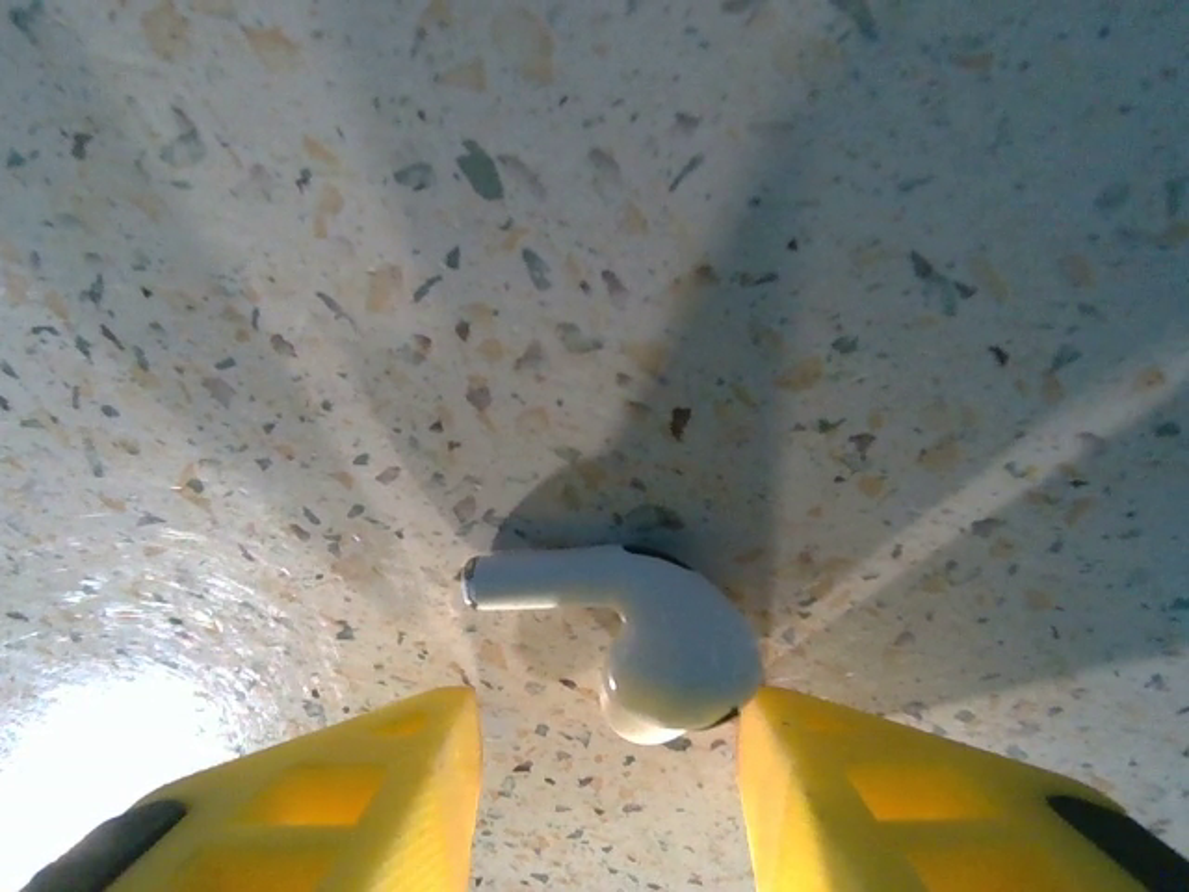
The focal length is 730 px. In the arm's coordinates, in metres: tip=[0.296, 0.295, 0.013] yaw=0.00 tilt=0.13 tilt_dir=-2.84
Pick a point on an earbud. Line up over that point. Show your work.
Earbud: at (682, 660)
Going straight down, the gripper lands at: (609, 711)
Gap right in the image ≈ 0.009 m
Gap up in the image ≈ 0.018 m
Image right, in the arm's axes = (cos(yaw), sin(yaw)) = (cos(0.00), sin(0.00)) = (1.000, 0.000)
Image up, in the arm's axes = (-sin(yaw), cos(yaw)) = (0.000, 1.000)
Move = gap right × image right + gap up × image up = 0.009 × (1.000, 0.000) + 0.018 × (0.000, 1.000) = (0.009, 0.018) m
Goal = tip + move = (0.296, 0.295) + (0.009, 0.018) = (0.305, 0.313) m
Length of the move = √(0.009² + 0.018²) = 0.02012 m
Lined up before the move (within 0.02 m)? 0.02012 ≥ 0.02, so no
